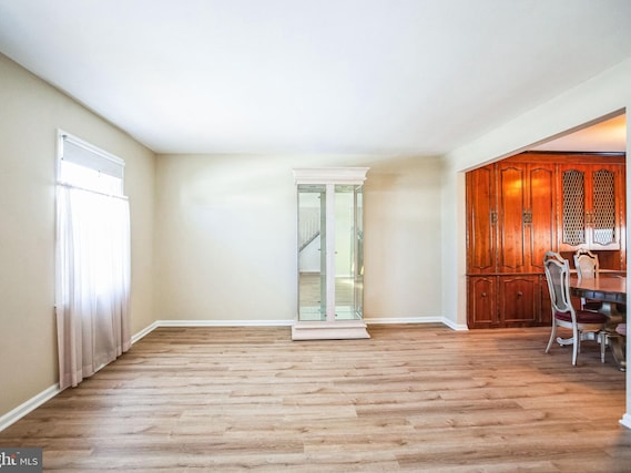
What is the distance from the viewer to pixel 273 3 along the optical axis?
1630 mm

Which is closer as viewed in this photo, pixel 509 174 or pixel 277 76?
pixel 277 76

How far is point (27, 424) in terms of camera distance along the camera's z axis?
2188mm

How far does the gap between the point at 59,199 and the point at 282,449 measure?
2.69 metres

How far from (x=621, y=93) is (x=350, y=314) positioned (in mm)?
3485

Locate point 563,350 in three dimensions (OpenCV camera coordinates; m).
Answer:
(2.97, 1.36, 3.58)

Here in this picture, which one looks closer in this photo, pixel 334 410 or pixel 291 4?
pixel 291 4

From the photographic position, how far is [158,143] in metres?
4.16

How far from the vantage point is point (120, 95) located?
9.01 ft

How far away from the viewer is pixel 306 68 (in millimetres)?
2261

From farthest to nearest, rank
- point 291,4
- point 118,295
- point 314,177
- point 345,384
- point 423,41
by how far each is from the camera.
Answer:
point 314,177
point 118,295
point 345,384
point 423,41
point 291,4

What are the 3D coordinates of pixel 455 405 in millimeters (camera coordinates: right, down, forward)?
(1114, 1350, 2399)

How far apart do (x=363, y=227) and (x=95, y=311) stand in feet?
11.5

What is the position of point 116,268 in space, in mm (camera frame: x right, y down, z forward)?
(-2206, 359, 3424)

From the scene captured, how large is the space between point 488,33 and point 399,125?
1.61 metres

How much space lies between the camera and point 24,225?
7.71 ft

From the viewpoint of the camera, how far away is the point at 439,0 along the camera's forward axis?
1.58 metres

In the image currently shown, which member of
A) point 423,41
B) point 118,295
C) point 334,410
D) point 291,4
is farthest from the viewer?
point 118,295

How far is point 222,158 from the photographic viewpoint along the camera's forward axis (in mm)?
4702

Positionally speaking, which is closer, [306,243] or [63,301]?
[63,301]

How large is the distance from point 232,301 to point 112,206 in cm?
210

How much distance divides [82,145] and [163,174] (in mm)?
1675

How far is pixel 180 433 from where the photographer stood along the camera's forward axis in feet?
6.86
